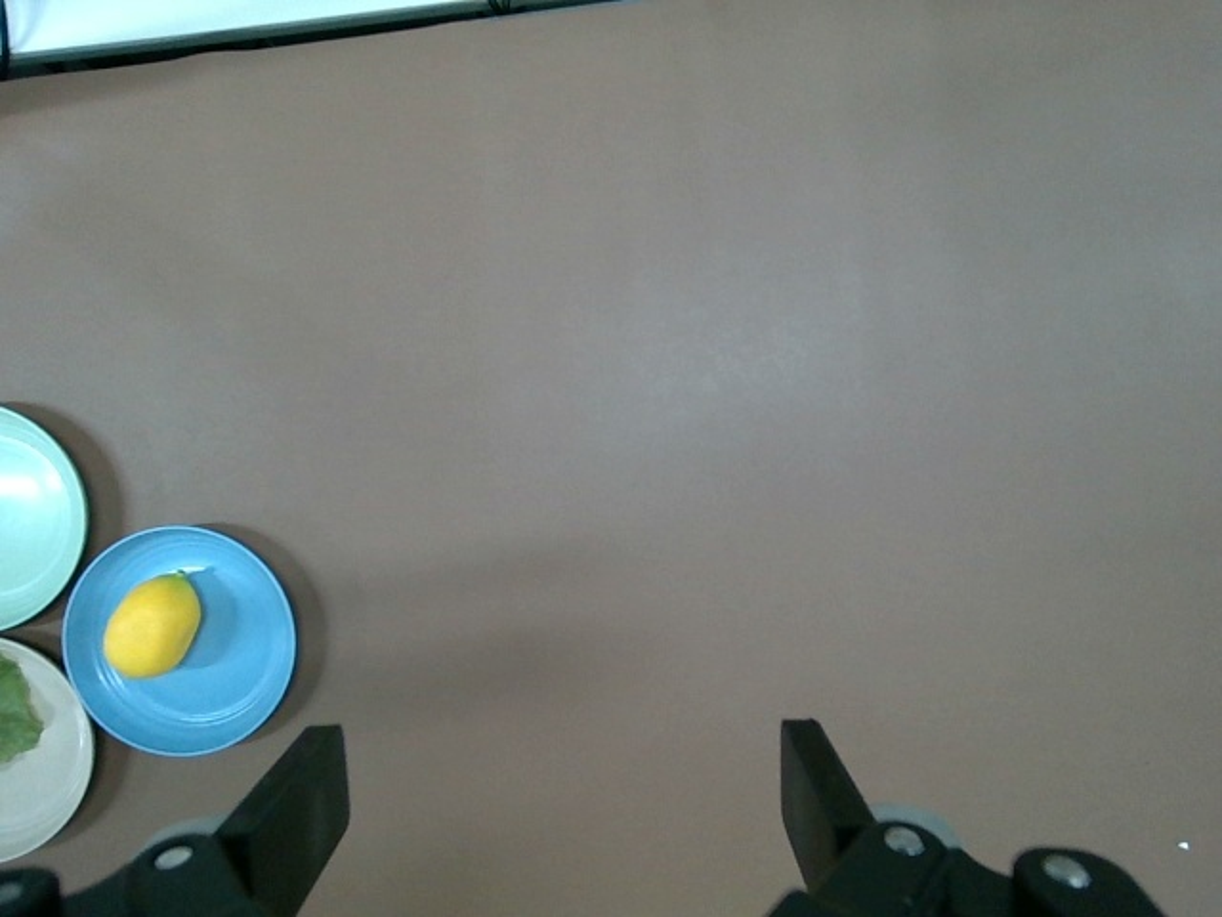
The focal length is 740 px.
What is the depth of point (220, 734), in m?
0.63
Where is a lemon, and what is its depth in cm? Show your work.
Pixel: (151, 625)
Endpoints: (124, 597), (183, 656)
Span in the image = √((183 − 124)² + (656 − 597)²) = 83 px
Actual span ≈ 6.7 cm
Distance from the camera = focal length × actual span ÷ span in the image = 740 × 6.7 ÷ 83 = 59.7 cm
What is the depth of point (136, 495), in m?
0.64
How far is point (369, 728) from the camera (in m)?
0.65
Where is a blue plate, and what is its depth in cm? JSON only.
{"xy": [239, 677], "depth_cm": 63.6}
